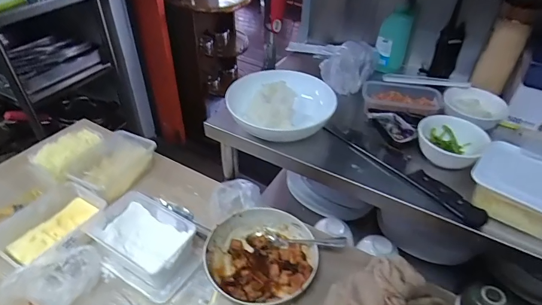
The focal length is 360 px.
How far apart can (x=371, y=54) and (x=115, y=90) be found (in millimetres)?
1506

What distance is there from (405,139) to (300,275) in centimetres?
31.8

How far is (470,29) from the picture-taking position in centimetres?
83.3

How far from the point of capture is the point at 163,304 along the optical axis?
2.004 ft

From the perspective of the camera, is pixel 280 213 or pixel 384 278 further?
pixel 280 213

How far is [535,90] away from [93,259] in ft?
2.832

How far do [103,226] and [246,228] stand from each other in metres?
0.272

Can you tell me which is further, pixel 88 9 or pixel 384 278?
pixel 88 9

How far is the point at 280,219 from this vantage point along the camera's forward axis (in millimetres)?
739

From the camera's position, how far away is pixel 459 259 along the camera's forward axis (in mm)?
885

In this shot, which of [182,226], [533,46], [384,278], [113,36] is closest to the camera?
[384,278]

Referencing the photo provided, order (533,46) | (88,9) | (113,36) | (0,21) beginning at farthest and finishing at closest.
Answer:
1. (113,36)
2. (88,9)
3. (0,21)
4. (533,46)

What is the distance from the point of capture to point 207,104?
2023 millimetres

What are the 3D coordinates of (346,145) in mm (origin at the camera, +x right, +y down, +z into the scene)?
(146, -13, 695)

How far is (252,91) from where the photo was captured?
2.406 feet

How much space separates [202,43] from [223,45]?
215 mm

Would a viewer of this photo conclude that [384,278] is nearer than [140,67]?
Yes

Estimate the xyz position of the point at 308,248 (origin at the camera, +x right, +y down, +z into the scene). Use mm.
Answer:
(72, 182, 683)

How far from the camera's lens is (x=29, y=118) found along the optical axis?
1487 millimetres

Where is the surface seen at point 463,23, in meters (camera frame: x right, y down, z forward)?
(0.443, -0.298, 0.828)

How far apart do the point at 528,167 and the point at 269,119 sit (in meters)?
0.435

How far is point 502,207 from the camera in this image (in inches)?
21.27

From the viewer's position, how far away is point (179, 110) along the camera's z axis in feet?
6.707
